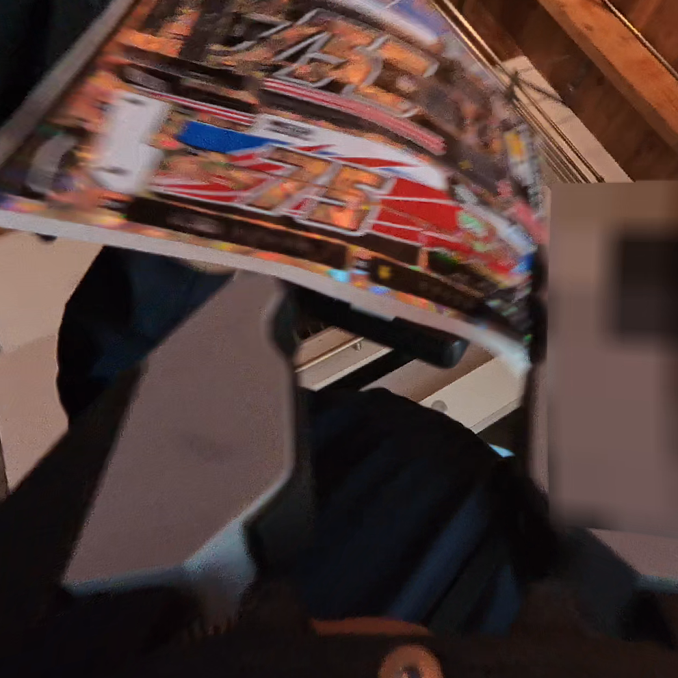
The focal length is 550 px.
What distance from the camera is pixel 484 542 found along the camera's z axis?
1.137 feet

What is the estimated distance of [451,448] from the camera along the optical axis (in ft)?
1.374

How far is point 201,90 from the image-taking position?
0.125 metres

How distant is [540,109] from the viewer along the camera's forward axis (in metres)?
3.007

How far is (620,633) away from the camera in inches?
2.45

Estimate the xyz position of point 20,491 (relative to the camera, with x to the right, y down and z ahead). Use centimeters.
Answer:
(-3.9, 1.9, 7.9)

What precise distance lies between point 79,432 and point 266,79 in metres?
0.090

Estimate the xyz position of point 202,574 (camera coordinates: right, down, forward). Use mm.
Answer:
(-15, 26, 68)

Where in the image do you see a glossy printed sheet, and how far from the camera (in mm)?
[255, 137], 119 mm

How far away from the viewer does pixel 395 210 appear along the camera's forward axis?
115 mm

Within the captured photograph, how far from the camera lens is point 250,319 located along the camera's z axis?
105 mm

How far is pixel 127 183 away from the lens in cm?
10.9
